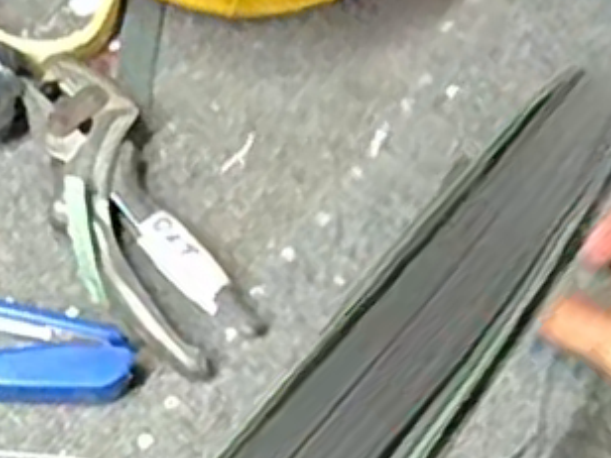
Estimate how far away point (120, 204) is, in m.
0.595
